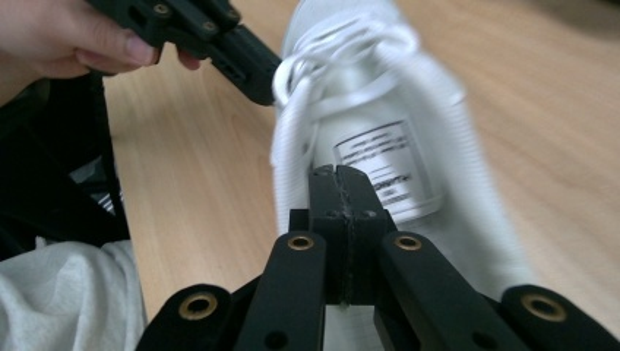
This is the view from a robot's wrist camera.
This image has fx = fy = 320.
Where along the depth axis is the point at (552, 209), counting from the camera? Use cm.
16.0

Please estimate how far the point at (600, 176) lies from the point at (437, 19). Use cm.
15.7

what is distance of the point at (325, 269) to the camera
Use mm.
66

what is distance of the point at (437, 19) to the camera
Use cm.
24.7

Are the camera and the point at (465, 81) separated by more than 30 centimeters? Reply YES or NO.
NO.

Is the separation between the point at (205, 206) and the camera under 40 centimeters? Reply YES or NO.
YES.

